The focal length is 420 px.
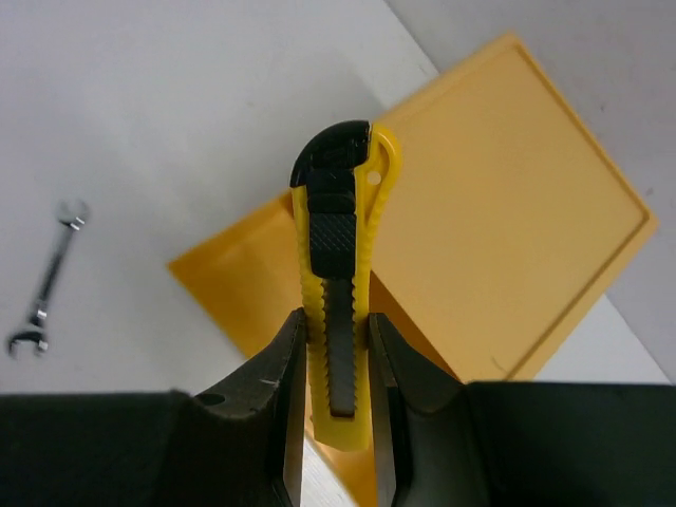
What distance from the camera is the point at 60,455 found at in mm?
32

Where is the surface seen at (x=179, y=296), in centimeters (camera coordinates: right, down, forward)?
(-16.3, 4.0, 41.3)

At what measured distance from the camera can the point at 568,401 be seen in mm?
34

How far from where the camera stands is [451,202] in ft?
0.887

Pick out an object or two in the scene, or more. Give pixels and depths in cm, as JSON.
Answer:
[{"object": "yellow-and-black utility knife", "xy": [335, 242], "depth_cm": 13.6}]

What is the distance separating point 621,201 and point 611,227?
0.027 m

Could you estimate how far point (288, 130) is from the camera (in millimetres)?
483

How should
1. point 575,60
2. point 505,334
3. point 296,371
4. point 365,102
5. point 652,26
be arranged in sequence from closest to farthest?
point 296,371, point 505,334, point 652,26, point 575,60, point 365,102

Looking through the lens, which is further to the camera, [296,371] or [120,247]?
[120,247]

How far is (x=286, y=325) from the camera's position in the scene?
0.417ft

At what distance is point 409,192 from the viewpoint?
0.263 m

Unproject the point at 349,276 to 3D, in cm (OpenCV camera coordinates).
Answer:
(0.2, 0.7, 13.8)

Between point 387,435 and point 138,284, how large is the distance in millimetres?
379

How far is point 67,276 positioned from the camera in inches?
15.26

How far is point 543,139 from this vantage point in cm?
30.5

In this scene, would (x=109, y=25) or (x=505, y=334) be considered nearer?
(x=505, y=334)

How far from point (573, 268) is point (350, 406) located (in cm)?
21.1

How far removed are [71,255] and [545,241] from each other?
41.3cm
